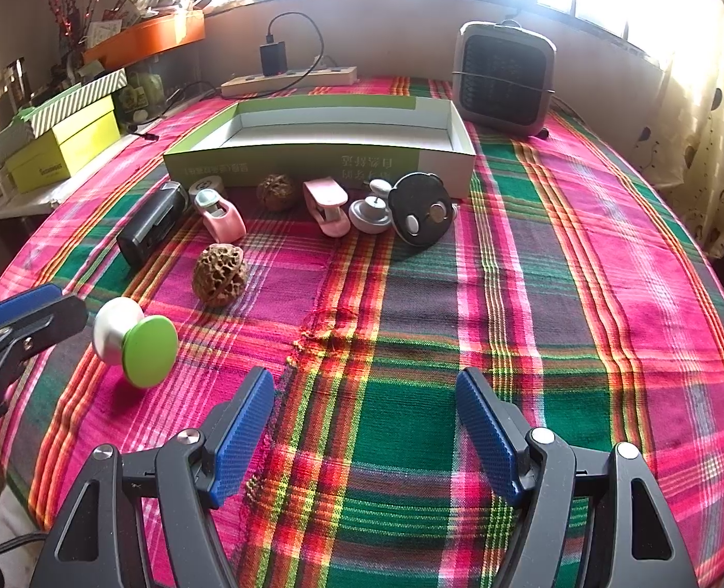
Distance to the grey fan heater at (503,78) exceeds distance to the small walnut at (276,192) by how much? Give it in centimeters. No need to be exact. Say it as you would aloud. eight centimetres
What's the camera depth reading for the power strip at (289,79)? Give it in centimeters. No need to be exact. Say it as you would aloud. forty-six centimetres
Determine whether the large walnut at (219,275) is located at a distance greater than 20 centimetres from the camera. nope
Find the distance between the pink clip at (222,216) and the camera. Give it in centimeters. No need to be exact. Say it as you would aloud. seventeen centimetres
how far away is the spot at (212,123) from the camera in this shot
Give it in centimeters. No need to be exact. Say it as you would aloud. twenty-six centimetres
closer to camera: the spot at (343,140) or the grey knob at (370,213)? the grey knob at (370,213)
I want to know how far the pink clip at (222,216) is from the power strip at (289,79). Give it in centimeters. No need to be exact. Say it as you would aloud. forty-four centimetres
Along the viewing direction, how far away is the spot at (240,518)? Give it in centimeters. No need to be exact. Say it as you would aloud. nine centimetres
